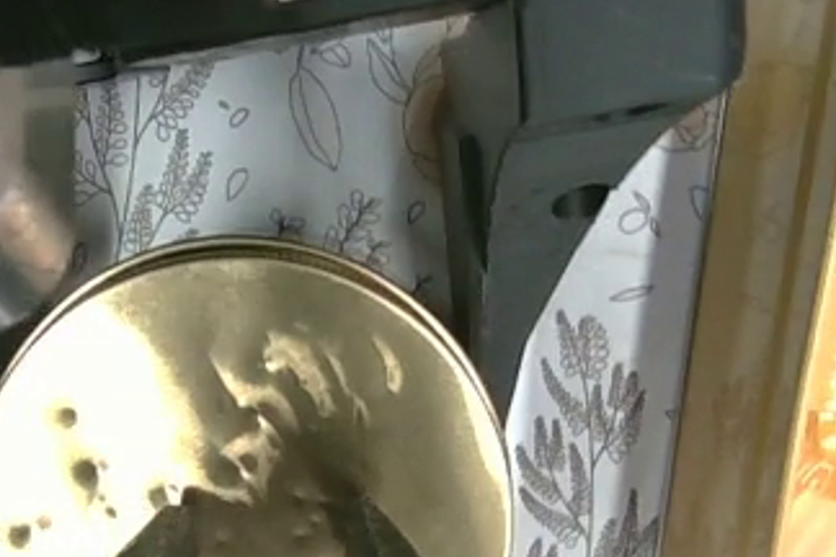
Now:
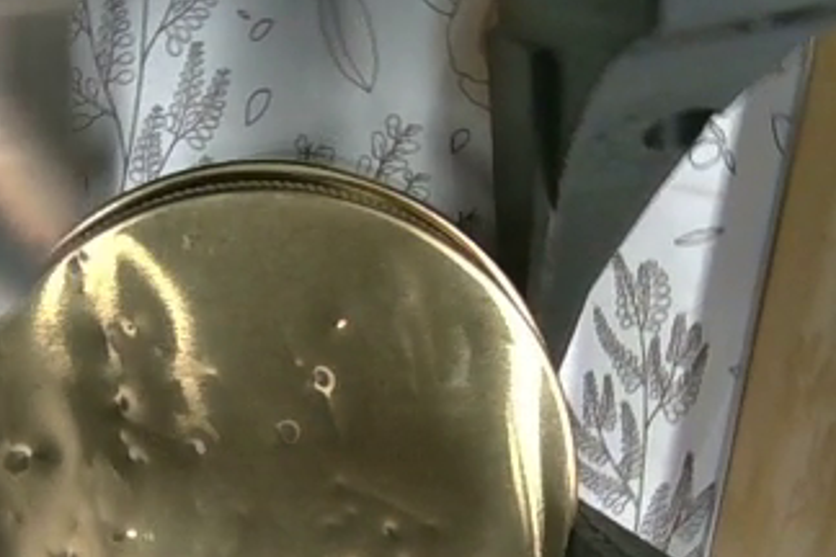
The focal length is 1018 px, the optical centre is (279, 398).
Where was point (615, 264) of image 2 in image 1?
[556, 319]
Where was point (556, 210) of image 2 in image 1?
[486, 271]
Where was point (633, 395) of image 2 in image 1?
[579, 438]
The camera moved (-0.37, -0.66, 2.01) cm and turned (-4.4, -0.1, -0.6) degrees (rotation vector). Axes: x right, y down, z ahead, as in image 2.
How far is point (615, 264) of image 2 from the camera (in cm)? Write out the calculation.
Same point in image 1: (556, 319)
Lens distortion: small
Without the rotation = (556, 319) rotated by (4.4, 0.1, 0.6) degrees = (562, 243)
Parallax in x = 562 - 615 = -53 px
Pixels from centre = 562 - 279 = 283 px
Depth = (focal length · move right - pixels from centre · move ahead) / parallax = (1018 · (-0.37) - 283 · 2.01) / (-53) = (-376.66 - 568.83) / (-53) = -945.49 / (-53) = 17.8 cm
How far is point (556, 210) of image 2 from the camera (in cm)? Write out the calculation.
Same point in image 1: (486, 271)
Lens distortion: small
Without the rotation = (486, 271) rotated by (4.4, 0.1, 0.6) degrees = (492, 193)
Parallax in x = 492 - 556 = -64 px
Pixels from centre = 492 - 279 = 213 px
Depth = (focal length · move right - pixels from centre · move ahead) / parallax = (1018 · (-0.37) - 213 · 2.01) / (-64) = (-376.66 - 428.13) / (-64) = -804.79 / (-64) = 12.6 cm
